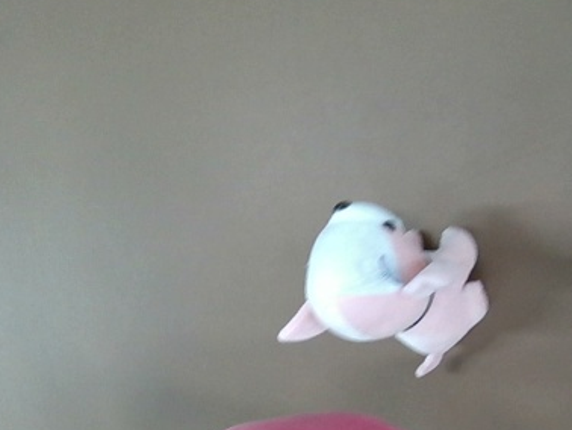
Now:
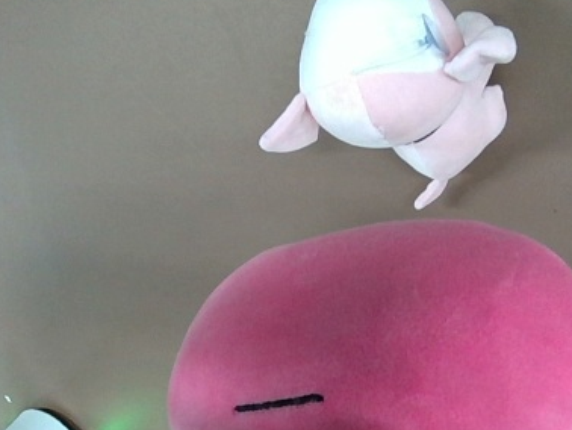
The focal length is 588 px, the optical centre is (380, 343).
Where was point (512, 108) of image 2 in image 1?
[493, 297]
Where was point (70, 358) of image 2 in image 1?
out of view
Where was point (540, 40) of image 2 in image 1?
[511, 248]
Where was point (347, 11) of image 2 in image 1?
[330, 253]
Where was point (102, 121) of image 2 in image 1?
[196, 293]
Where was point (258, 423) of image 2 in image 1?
out of view
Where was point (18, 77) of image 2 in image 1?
[143, 260]
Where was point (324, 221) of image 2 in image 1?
[355, 379]
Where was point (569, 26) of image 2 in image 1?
[531, 238]
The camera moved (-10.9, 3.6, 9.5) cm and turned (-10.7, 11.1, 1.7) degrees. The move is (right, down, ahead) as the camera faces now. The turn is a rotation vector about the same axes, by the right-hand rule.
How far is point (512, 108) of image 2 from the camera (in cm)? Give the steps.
Match in image 1: (493, 297)
Lens distortion: small
Without the rotation = (493, 297) rotated by (10.7, -11.1, -1.7) degrees = (376, 183)
Shift in x = 376 - 512 = -136 px
Pixels from centre = 376 - 380 = -4 px
Depth = (focal length * move right - pixels from centre * move ahead) / shift = (588 * (-10.9) - (-4) * 9.5) / (-136) = (-6409.2 - (-38)) / (-136) = -6371.2 / (-136) = 46.8 cm
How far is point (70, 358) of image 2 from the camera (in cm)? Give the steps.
Match in image 1: out of view, so can't triangulate
Depth ≈ 83.2 cm
